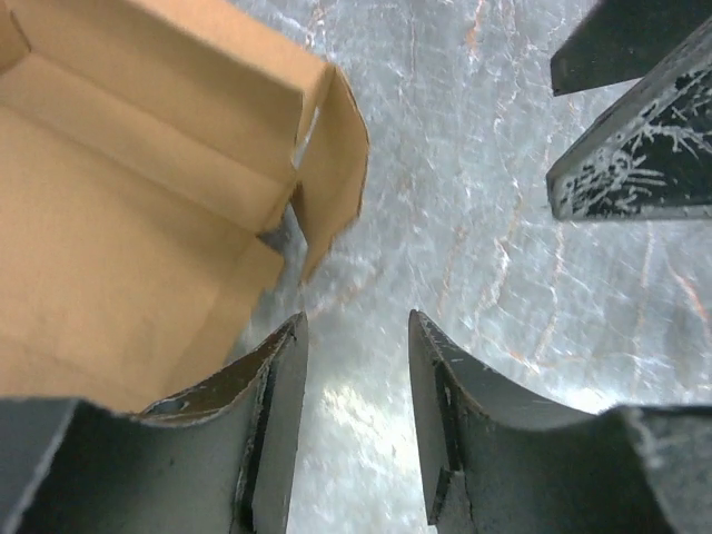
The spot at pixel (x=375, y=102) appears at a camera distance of 9.8 inches.
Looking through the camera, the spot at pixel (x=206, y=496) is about 2.3 inches away.
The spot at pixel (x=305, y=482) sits 7.0 inches from the camera.
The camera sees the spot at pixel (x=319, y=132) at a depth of 6.1 inches.
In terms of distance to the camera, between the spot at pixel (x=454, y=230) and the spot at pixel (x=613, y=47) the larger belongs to the spot at pixel (x=454, y=230).
